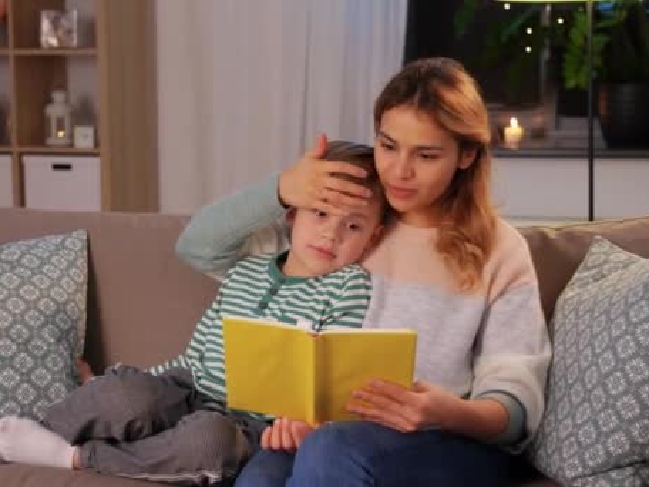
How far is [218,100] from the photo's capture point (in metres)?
3.94

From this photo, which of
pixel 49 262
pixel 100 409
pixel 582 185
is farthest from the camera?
pixel 582 185

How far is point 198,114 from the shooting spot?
403 cm

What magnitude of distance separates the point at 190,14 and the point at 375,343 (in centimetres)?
266

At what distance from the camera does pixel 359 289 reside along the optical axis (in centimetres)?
187

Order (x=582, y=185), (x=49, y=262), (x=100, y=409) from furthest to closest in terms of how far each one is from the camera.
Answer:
(x=582, y=185)
(x=49, y=262)
(x=100, y=409)

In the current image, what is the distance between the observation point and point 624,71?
376cm

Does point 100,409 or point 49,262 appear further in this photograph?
point 49,262

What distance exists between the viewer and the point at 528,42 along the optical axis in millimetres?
3869

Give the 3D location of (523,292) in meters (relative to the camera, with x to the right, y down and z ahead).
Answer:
(0.30, 0.07, 1.81)

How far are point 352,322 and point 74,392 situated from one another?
0.45 metres

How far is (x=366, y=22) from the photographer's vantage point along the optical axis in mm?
3723

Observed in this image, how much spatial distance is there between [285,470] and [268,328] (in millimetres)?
213

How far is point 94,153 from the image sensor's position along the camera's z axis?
12.8 ft

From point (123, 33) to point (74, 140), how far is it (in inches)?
15.4

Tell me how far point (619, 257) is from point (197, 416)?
718 mm

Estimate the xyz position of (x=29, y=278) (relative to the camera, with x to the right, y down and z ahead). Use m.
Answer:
(-0.53, 0.06, 2.12)

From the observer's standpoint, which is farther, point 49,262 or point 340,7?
point 340,7

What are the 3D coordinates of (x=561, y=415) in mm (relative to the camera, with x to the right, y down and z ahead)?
(337, 244, 1703)

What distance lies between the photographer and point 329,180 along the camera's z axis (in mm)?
1841

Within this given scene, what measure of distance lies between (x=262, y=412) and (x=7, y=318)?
0.62 meters

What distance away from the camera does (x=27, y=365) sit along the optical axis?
2.06 m

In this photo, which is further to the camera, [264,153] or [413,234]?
[264,153]
